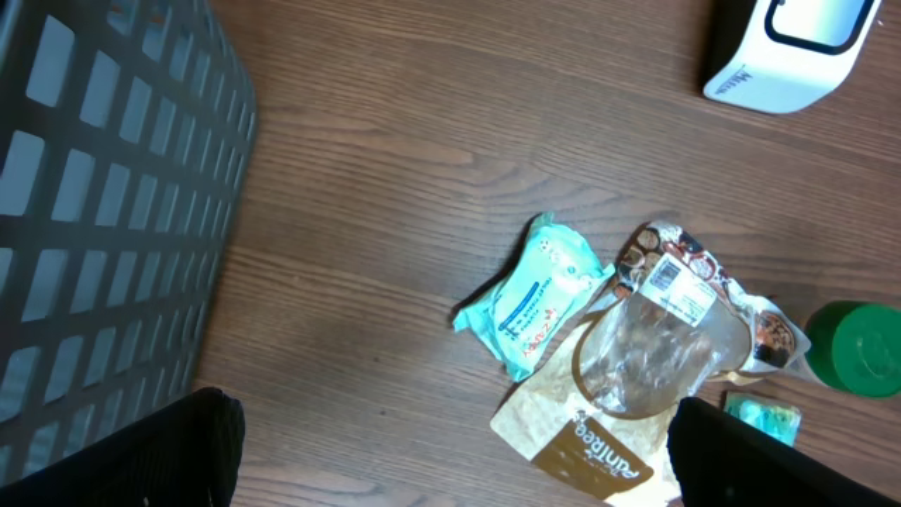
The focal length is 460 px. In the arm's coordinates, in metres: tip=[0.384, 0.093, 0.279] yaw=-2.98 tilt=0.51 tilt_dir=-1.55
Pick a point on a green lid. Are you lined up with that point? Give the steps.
Green lid: at (855, 330)
Spot straight below the gripper: (423, 312)
Error right in the image ≈ 0.298 m
Error up in the image ≈ -0.006 m
Image right, in the arm's axes = (cos(yaw), sin(yaw)) = (cos(-2.98), sin(-2.98)) = (-0.987, -0.161)
Image up, in the arm's axes = (-sin(yaw), cos(yaw)) = (0.161, -0.987)
Move = error right × image right + error up × image up = 0.298 × (-0.987, -0.161) + (-0.006) × (0.161, -0.987) = (-0.295, -0.042) m
New position = tip + move = (0.384, 0.093) + (-0.295, -0.042) = (0.089, 0.051) m
Length of the move = √((-0.295)² + (-0.042)²) = 0.298 m
Lined up (within 0.02 m)? 0.298 ≥ 0.02, so no
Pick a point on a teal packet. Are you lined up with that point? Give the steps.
Teal packet: at (517, 314)
Spot straight below the gripper: (423, 312)
Error right in the image ≈ 0.072 m
Error up in the image ≈ 0.000 m
Image right, in the arm's axes = (cos(yaw), sin(yaw)) = (cos(-2.98), sin(-2.98)) = (-0.987, -0.161)
Image up, in the arm's axes = (-sin(yaw), cos(yaw)) = (0.161, -0.987)
Move = error right × image right + error up × image up = 0.072 × (-0.987, -0.161) + 0.000 × (0.161, -0.987) = (-0.071, -0.012) m
New position = tip + move = (0.384, 0.093) + (-0.071, -0.012) = (0.313, 0.081) m
Length of the move = √((-0.071)² + (-0.012)²) = 0.072 m
Lined up (within 0.02 m)? 0.072 ≥ 0.02, so no
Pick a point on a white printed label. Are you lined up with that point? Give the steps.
White printed label: at (673, 288)
Spot straight below the gripper: (423, 312)
Error right in the image ≈ 0.193 m
Error up in the image ≈ 0.021 m
Image right, in the arm's axes = (cos(yaw), sin(yaw)) = (cos(-2.98), sin(-2.98)) = (-0.987, -0.161)
Image up, in the arm's axes = (-sin(yaw), cos(yaw)) = (0.161, -0.987)
Move = error right × image right + error up × image up = 0.193 × (-0.987, -0.161) + 0.021 × (0.161, -0.987) = (-0.187, -0.052) m
New position = tip + move = (0.384, 0.093) + (-0.187, -0.052) = (0.197, 0.041) m
Length of the move = √((-0.187)² + (-0.052)²) = 0.194 m
Lined up (within 0.02 m)? 0.194 ≥ 0.02, so no
